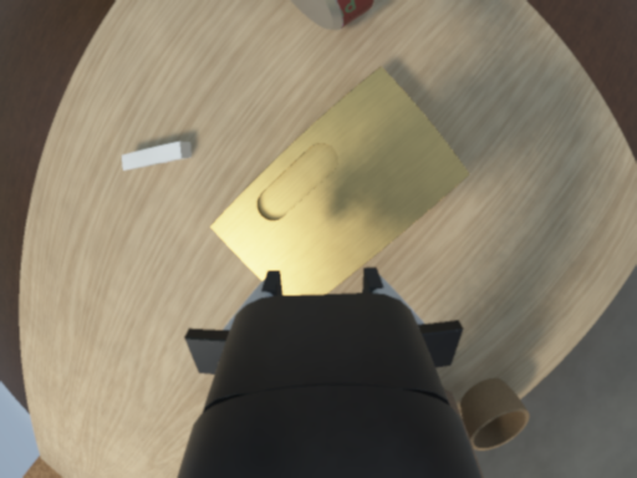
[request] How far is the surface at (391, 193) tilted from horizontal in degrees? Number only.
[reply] 0
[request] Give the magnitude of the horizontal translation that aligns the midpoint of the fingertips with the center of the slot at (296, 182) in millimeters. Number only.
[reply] 48
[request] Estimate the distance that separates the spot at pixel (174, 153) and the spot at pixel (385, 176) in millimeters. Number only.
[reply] 157
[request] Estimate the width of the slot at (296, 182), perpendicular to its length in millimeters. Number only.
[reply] 21
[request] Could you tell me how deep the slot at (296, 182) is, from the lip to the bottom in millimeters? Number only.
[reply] 5
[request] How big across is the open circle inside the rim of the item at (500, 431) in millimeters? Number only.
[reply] 62
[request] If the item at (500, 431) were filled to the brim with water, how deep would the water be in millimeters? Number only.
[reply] 49
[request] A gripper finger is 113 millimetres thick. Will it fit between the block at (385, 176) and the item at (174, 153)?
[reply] no
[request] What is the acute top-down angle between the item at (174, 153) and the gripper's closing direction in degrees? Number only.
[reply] 3
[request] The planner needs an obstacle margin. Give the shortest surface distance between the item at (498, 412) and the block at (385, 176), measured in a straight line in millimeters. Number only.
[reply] 205
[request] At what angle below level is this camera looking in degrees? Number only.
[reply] 73
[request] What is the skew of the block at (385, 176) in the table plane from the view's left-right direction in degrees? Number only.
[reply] 43
